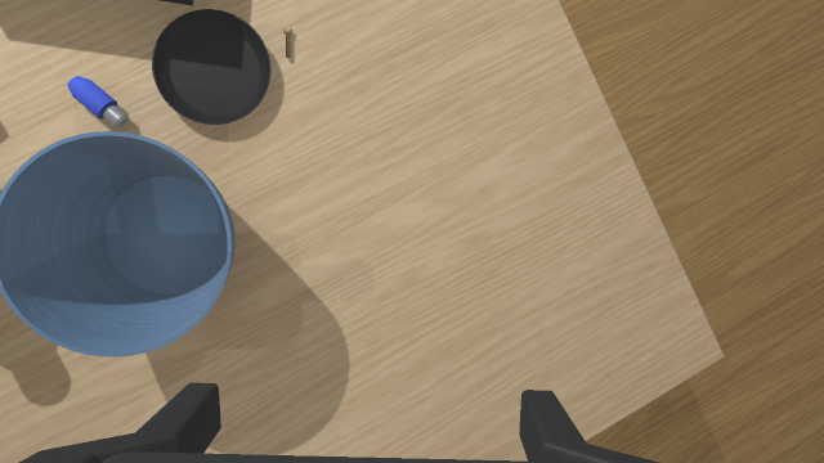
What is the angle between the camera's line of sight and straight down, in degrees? 9°
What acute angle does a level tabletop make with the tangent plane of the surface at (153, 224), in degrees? 0°
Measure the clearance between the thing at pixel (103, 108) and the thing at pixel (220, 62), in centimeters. 3.0 centimetres
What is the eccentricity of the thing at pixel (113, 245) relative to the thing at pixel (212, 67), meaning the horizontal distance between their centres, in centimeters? 13.1 centimetres
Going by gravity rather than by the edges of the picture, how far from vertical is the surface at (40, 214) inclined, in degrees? 10°
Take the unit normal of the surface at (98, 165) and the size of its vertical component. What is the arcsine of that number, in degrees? 11°
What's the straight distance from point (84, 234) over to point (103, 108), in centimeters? 9.2 centimetres
